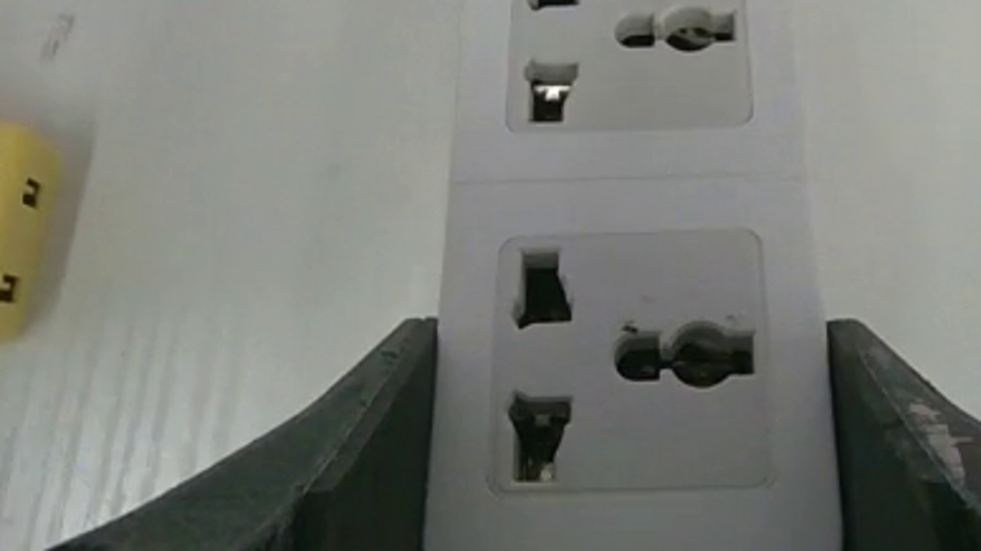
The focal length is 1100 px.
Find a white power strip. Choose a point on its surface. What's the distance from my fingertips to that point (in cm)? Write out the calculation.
Where the fingertips would meet: pixel (640, 345), depth ≈ 14.9 cm
White power strip: pixel (633, 468), depth ≈ 12.4 cm
Forward = object depth - fingertip depth = 12.4 - 14.9 = -2.5 cm
Right of the fingertips ≈ 0.0 cm
Down from the fingertips ≈ 1.1 cm
Distance = sqrt(forward^2 + right^2 + down^2) = sqrt((-2.5)^2 + 0.0^2 + 1.1^2) = 2.7 cm
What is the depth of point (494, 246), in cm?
13.7
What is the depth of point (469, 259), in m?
0.137
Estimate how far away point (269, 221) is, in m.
0.221
